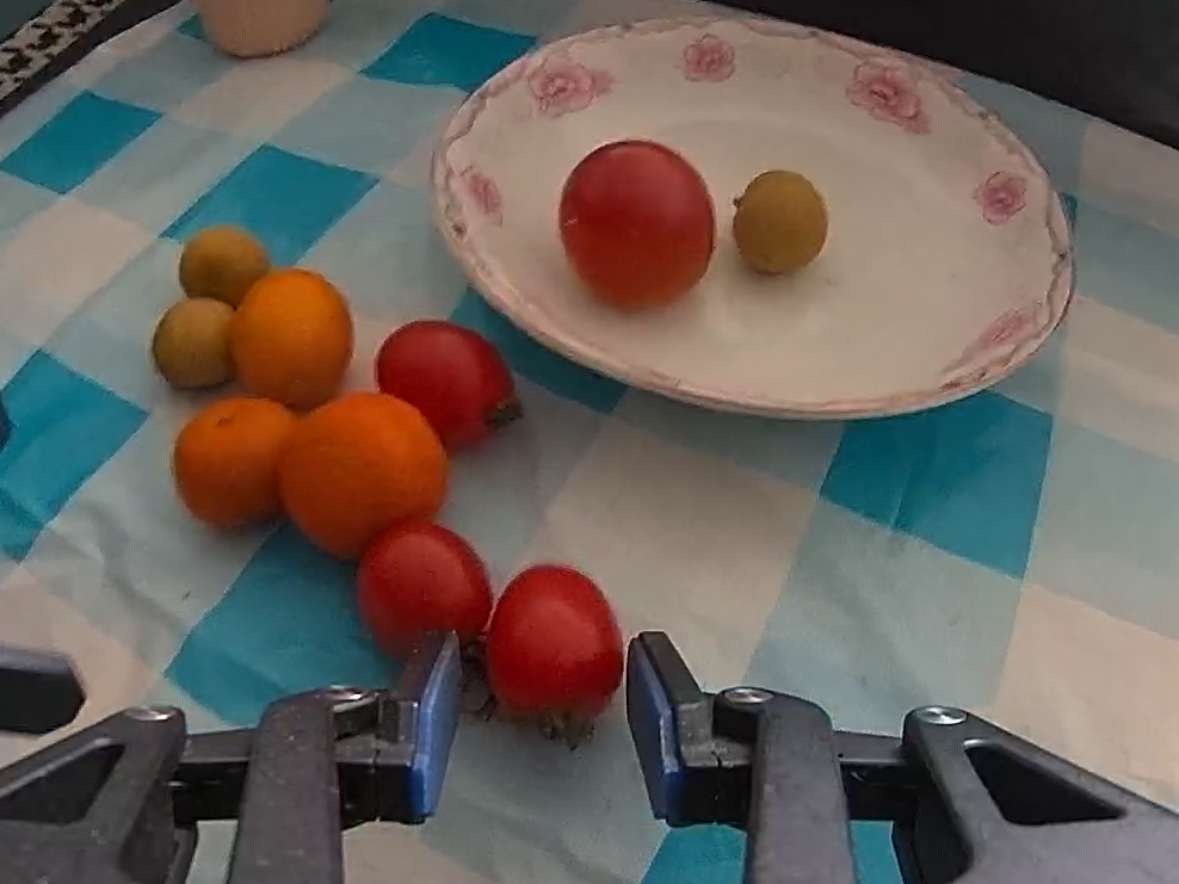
The wider of the small brown-green round fruit at (783, 211) and the red fruit at (637, 211) in real life is the red fruit.
The horizontal direction the red fruit at (637, 211) must move in the image to reach the plate at (936, 286) is right.
From the small brown-green round fruit at (783, 211), the spot where the plate at (936, 286) is lies, in the camera's frame, 4.8 cm right, 1.8 cm down and 0.5 cm forward.
